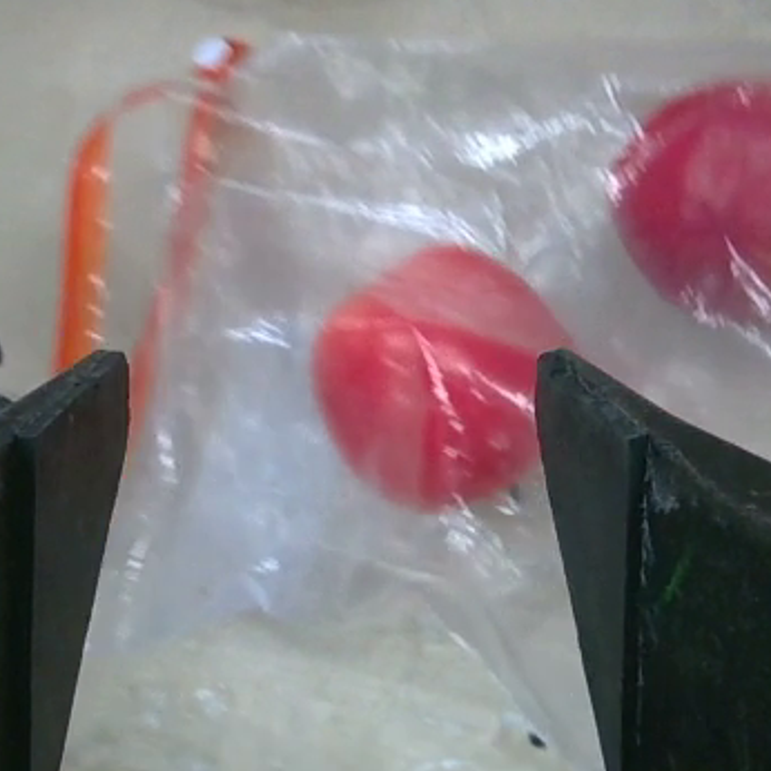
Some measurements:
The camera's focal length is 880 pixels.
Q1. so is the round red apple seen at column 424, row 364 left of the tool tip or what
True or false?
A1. False

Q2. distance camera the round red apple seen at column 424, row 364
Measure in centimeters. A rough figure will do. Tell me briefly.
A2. Roughly 26 cm.

